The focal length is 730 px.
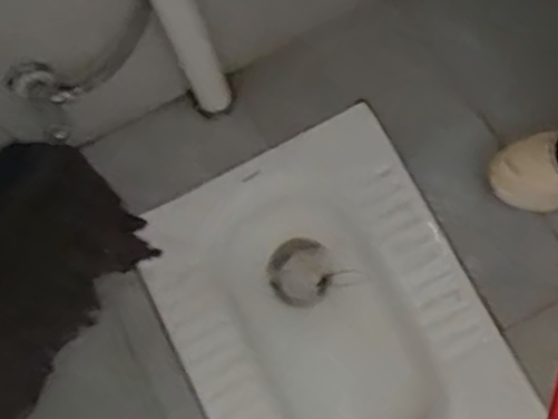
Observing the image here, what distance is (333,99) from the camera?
1.09m

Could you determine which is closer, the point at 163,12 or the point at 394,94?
the point at 163,12

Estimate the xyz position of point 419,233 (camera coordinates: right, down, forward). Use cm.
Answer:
(20.1, 3.4, 102.8)

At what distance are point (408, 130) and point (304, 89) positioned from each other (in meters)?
0.17

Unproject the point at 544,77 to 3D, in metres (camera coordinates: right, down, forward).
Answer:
(0.426, -0.212, 1.147)

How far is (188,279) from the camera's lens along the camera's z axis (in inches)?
41.08

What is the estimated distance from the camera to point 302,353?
1038 millimetres

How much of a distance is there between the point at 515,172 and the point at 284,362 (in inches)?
16.35

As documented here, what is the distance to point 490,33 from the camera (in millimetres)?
1103

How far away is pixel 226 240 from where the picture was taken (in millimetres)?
1077

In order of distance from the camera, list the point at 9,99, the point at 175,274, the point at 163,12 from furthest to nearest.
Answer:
the point at 175,274
the point at 9,99
the point at 163,12

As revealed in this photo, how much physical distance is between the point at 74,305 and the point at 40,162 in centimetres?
21.5

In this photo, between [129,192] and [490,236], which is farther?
[129,192]

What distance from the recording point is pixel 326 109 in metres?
1.09

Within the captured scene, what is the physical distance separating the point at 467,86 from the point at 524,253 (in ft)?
0.94

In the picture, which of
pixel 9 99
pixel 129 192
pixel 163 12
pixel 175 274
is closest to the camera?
pixel 163 12

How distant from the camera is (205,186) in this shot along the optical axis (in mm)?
1081

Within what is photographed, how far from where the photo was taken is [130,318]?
3.440 ft

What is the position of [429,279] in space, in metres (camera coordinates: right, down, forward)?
(0.209, 0.096, 0.992)

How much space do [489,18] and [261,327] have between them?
57.3 centimetres

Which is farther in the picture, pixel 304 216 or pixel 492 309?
pixel 304 216

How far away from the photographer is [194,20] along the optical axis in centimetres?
85.9

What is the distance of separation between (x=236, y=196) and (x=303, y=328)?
214mm
